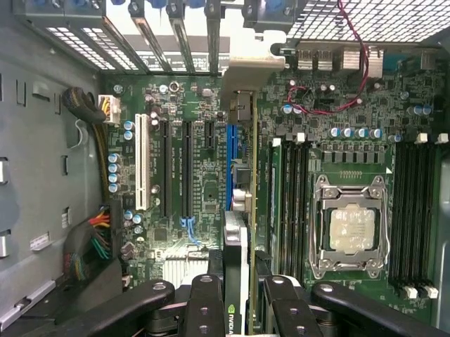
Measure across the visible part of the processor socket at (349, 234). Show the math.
True span ≈ 8.3 cm
Edge pixels: (349, 185), (349, 270)
Apparent span = 270 - 185 = 85 px
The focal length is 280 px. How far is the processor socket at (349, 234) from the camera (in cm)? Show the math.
Distance = focal length · true span / apparent span = 280 · 8.3 / 85 = 27.3 cm
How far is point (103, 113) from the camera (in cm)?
21.7
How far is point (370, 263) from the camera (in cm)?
26.8
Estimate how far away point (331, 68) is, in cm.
24.3
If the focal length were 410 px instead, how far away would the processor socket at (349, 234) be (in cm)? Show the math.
Distance = focal length · true span / apparent span = 410 · 8.3 / 85 = 40.0 cm
